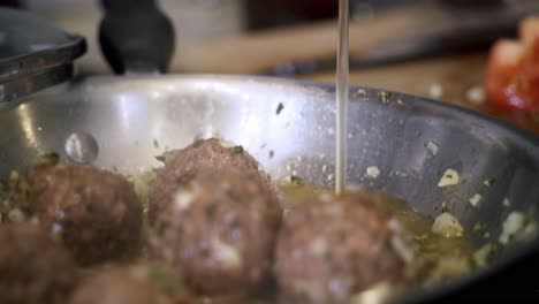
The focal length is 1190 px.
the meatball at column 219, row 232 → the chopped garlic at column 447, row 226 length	0.121 m
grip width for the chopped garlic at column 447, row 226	0.008 m
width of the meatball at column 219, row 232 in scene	0.041 m
